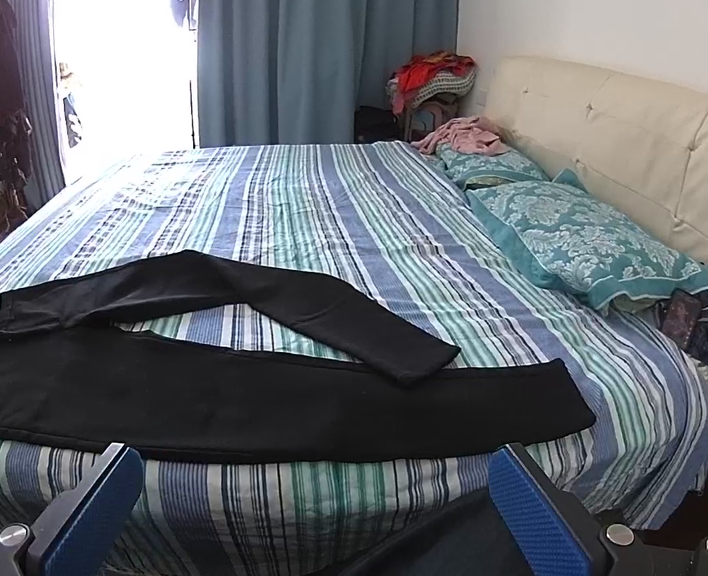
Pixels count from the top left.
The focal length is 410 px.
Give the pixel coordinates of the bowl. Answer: No bowl in this image
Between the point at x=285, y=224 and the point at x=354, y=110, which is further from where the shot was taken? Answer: The point at x=354, y=110
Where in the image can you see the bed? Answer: x=306, y=217
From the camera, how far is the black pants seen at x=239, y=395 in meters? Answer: Approx. 0.47 metres
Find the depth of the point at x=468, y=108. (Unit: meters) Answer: Approx. 2.44 metres
